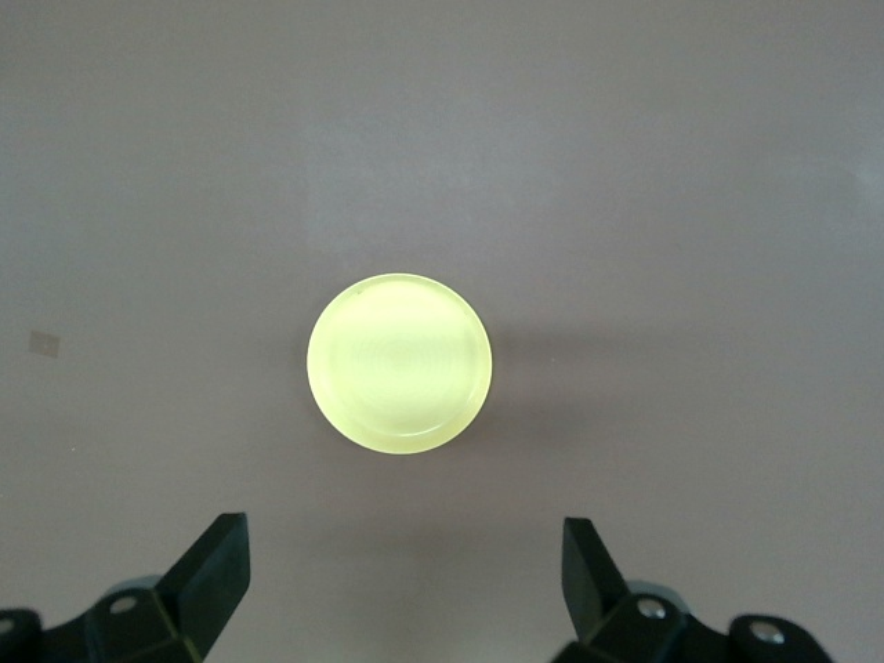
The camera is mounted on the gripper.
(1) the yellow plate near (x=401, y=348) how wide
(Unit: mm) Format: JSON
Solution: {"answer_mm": 187}
